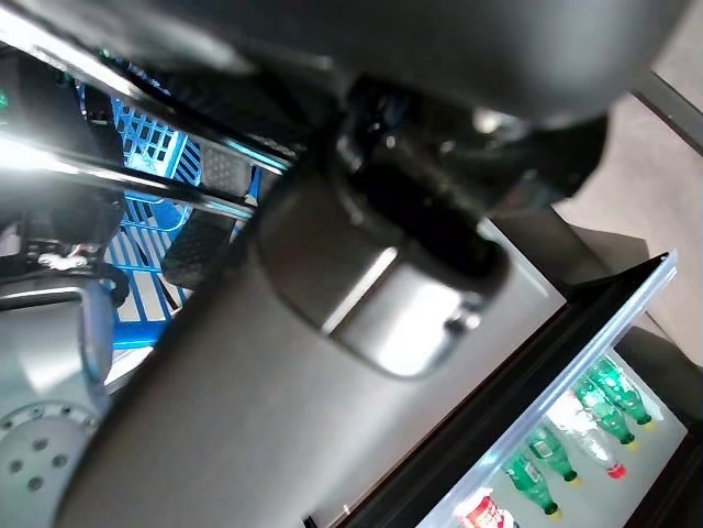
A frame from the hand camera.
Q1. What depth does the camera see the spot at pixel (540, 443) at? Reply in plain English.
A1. The spot at pixel (540, 443) appears at a camera distance of 631 millimeters.

